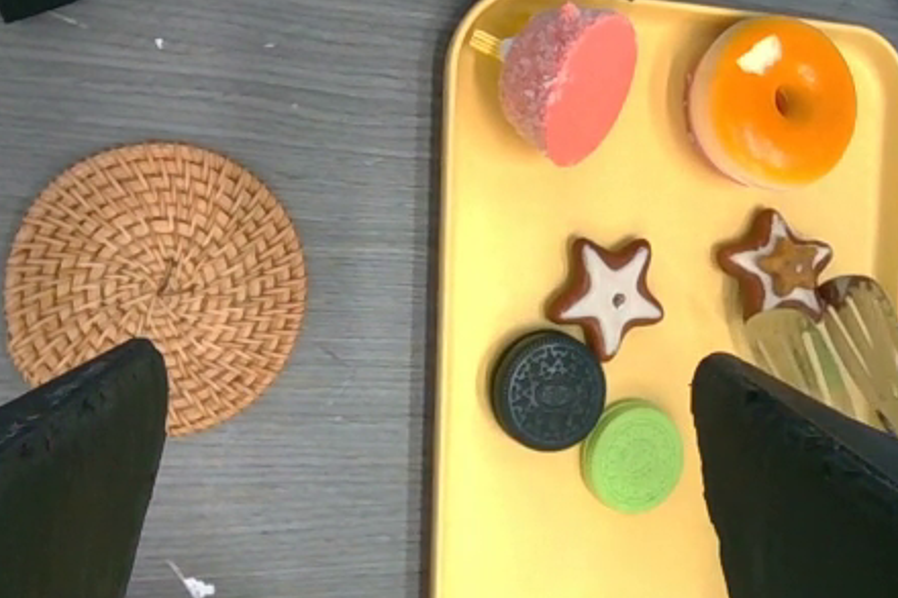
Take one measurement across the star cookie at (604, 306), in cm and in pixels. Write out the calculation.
Actual size ≈ 4.3 cm
Endpoints: (603, 360), (607, 250)
Size in the image = √((607 − 603)² + (360 − 250)²) = 110 px
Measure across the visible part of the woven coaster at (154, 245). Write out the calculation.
Actual size ≈ 9.4 cm
Endpoints: (19, 232), (296, 330)
Size in the image = √((296 − 19)² + (330 − 232)²) = 294 px
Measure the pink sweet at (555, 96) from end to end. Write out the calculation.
Actual size ≈ 4.9 cm
Endpoints: (532, 144), (598, 11)
Size in the image = √((598 − 532)² + (144 − 11)²) = 148 px
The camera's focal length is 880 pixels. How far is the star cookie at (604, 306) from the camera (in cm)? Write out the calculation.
Distance = focal length × actual size / size in the image = 880 × 4.3 / 110 = 34.4 cm
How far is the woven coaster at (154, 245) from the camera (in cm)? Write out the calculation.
Distance = focal length × actual size / size in the image = 880 × 9.4 / 294 = 28.1 cm
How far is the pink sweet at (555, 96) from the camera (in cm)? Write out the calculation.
Distance = focal length × actual size / size in the image = 880 × 4.9 / 148 = 29.1 cm
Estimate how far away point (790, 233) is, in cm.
37.6
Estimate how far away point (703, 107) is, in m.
0.34
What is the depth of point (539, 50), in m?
0.29
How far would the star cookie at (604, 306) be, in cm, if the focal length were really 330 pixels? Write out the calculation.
Distance = focal length × actual size / size in the image = 330 × 4.3 / 110 = 12.9 cm
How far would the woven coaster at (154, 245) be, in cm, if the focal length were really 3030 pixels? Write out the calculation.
Distance = focal length × actual size / size in the image = 3030 × 9.4 / 294 = 96.9 cm
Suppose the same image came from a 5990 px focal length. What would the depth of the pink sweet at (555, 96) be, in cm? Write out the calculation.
Distance = focal length × actual size / size in the image = 5990 × 4.9 / 148 = 198.3 cm
